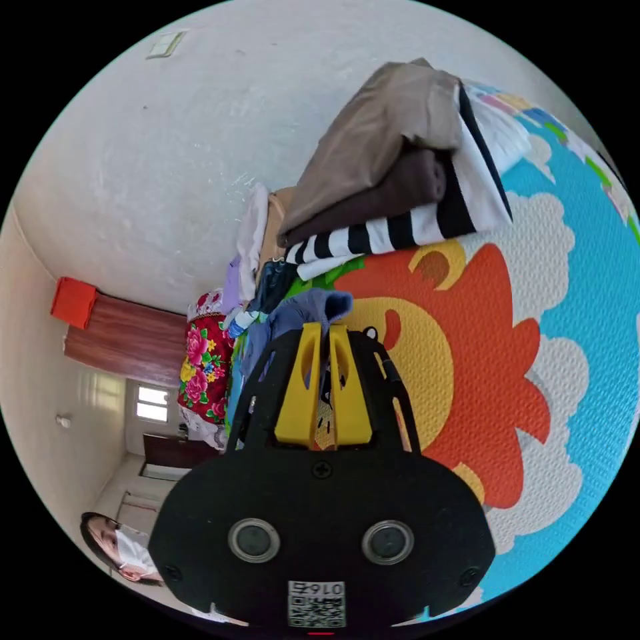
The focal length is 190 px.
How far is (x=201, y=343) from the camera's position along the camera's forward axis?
1.07m

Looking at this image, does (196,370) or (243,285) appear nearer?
(243,285)

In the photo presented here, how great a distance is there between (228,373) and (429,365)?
1.09 meters

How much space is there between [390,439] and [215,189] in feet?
2.63

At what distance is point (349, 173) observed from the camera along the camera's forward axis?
181 millimetres

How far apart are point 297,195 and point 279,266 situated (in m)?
0.18

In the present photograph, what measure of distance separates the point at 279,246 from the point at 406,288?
0.30 metres

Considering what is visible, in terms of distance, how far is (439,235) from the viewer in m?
0.15

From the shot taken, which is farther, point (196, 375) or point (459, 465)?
point (196, 375)

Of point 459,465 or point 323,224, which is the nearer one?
point 459,465

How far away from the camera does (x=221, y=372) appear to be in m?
0.99

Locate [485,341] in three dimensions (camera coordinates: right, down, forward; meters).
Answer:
(0.139, 0.012, 0.122)

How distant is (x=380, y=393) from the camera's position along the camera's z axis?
7.3cm

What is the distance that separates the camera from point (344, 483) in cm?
4.1

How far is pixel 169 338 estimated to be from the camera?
143.1 cm

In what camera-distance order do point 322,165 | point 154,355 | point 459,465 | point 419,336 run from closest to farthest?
point 459,465
point 419,336
point 322,165
point 154,355

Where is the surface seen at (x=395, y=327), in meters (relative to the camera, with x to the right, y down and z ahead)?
(0.087, 0.001, 0.208)

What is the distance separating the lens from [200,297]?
1169 millimetres

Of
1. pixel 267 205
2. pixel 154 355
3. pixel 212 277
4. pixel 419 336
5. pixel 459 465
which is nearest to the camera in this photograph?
pixel 459 465

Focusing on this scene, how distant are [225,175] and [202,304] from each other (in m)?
0.90

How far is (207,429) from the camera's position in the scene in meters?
0.88

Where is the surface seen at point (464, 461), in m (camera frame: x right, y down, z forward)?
(0.122, 0.114, 0.106)

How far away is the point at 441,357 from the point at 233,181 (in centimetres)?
74.4
